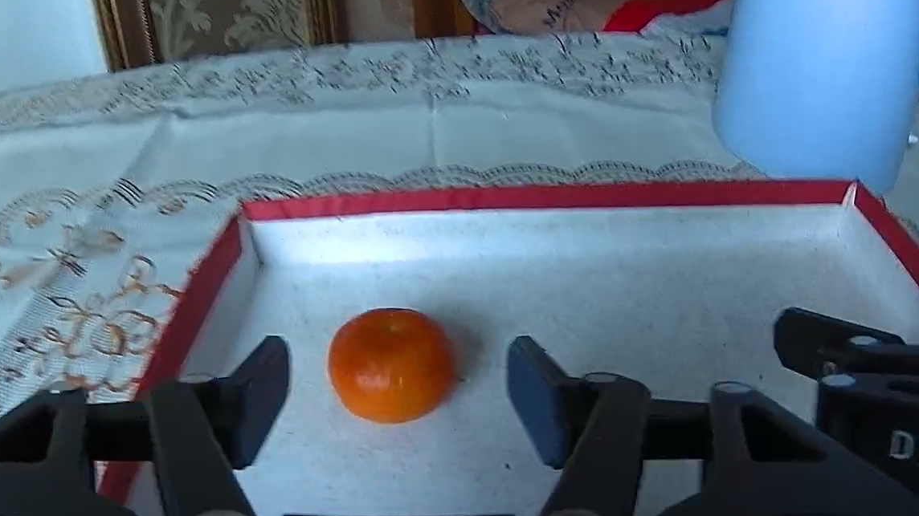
For my lab report, what is the width of the small orange near (x=390, y=357) in millimeters? A rough figure will do.

approximately 42 millimeters

What's the length of the vector from the shallow red-rimmed tray near (x=662, y=285) to the pale blue kettle near (x=831, y=46) in millimeters? A rough figure will do.

approximately 191 millimeters

Given the shallow red-rimmed tray and the small orange near (x=390, y=357), return the one closer to the camera.

the small orange

